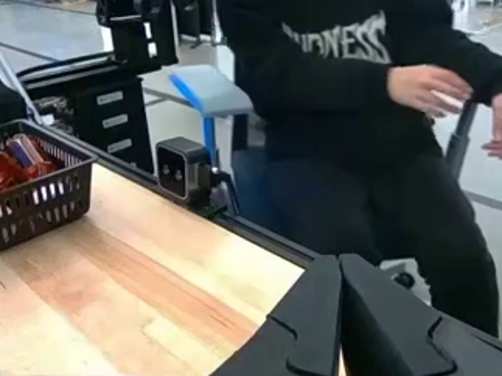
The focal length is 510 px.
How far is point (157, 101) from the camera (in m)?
3.42
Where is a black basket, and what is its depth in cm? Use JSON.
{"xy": [3, 218], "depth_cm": 38.4}
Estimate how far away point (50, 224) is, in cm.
41.6
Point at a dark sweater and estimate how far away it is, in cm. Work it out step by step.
Pixel: (339, 19)
Opposite edges: (237, 77), (451, 17)
Size in pixels = √((451 − 237)² + (77 − 17)²) = 222 px
True size ≈ 33.7 cm
Depth = focal length × true size / size in pixels = 510 × 33.7 / 222 = 77.4 cm
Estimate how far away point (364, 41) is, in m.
0.75
